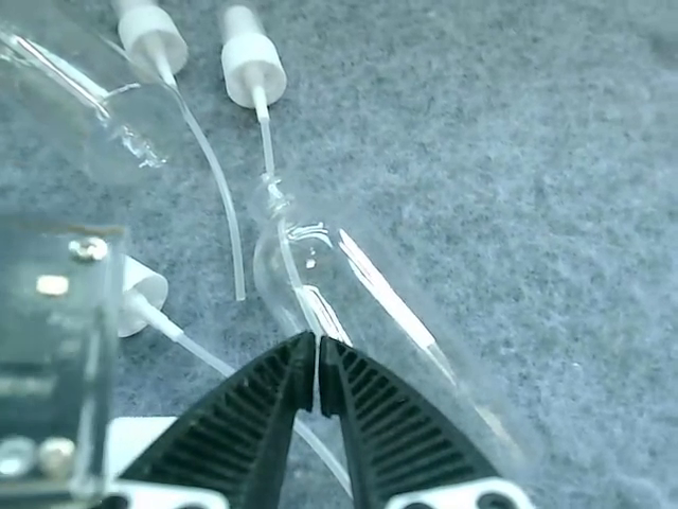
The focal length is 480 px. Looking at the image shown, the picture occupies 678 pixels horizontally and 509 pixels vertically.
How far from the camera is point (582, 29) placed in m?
0.204

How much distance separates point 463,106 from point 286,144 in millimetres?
72

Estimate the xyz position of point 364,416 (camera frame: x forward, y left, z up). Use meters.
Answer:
(0.096, -0.003, -0.032)

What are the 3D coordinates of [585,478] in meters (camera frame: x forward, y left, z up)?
(0.142, -0.070, -0.066)

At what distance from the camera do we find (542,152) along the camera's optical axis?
0.182m

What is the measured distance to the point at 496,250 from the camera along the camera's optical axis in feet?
0.552

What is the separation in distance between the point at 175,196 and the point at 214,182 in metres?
0.015

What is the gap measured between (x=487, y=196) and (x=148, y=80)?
0.142 meters

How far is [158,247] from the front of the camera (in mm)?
170

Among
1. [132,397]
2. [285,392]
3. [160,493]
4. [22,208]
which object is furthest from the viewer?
[22,208]

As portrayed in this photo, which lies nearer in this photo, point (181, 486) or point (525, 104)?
point (181, 486)

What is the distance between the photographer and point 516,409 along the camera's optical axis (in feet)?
0.490

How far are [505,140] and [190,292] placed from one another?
5.10 inches

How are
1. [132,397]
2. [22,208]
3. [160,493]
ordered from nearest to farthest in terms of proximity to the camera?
1. [160,493]
2. [132,397]
3. [22,208]

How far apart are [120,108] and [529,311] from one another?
0.566ft

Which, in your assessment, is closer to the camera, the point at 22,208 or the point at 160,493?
the point at 160,493

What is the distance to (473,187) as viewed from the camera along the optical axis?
17.7 cm

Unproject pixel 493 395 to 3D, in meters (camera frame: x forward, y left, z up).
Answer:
(0.151, -0.045, -0.044)

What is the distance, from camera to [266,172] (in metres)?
0.181

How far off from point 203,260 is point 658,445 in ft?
0.516

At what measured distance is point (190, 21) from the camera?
20.8 cm

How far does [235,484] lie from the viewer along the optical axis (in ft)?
0.257

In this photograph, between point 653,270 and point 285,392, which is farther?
point 653,270
